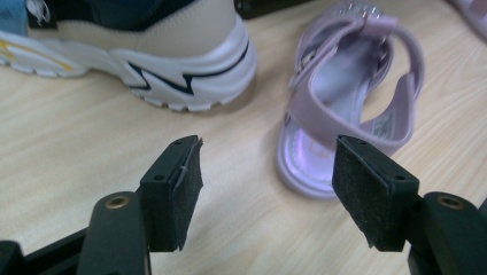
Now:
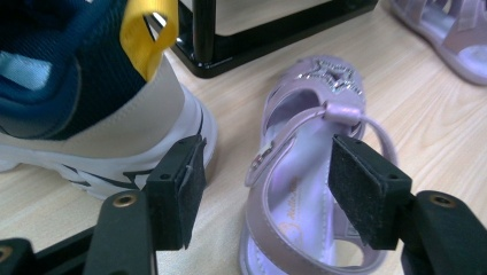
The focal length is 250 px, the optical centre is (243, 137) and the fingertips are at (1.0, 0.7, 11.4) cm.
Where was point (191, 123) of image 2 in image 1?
[241, 39]
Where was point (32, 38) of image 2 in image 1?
out of view
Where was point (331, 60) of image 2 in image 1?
[364, 4]
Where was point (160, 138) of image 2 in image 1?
[217, 43]
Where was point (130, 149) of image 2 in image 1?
[193, 49]
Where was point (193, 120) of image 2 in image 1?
[242, 39]
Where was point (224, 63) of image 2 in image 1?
[261, 7]
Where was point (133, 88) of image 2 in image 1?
out of view
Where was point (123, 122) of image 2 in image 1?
[194, 17]
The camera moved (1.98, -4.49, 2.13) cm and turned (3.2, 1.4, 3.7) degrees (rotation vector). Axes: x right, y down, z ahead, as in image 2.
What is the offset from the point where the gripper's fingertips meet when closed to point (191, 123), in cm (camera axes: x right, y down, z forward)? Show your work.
Same point in image 1: (241, 39)
Lens distortion: small
Corrected for the turn = (241, 39) rotated by (-3.2, -1.4, -3.7) degrees = (229, 55)
Parallax in y = 55 - 123 = -68 px
Pixels from centre = 55 - 137 = -82 px
Depth = (focal length * move down - pixels from centre * move ahead) / parallax = (250 * (-4.49) - (-82) * 2.13) / (-68) = (-1122.5 - (-174.66)) / (-68) = -947.84 / (-68) = 13.9 cm
Right of the camera = (x - centre x) * depth / focal length = (191 - 243) * 13.9 / 250 = -2.9 cm
Down from the camera = (y - centre y) * depth / focal length = (123 - 137) * 13.9 / 250 = -0.8 cm
Offset = (right, down, depth) - fingertips = (-2.9, -0.8, 13.9) - (1.0, 0.7, 11.4) = (-3.9, -1.5, 2.5) cm
Between the fingers? no
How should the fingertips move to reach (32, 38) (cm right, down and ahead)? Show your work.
Same point in image 1: out of view, so can't triangulate
Depth: about 12.8 cm
Right of the camera: about -10.9 cm
Down from the camera: about -5.2 cm
Offset = (right, down, depth) - fingertips = (-10.9, -5.2, 12.8) - (1.0, 0.7, 11.4) = (-11.9, -5.9, 1.4) cm
Between the fingers? no
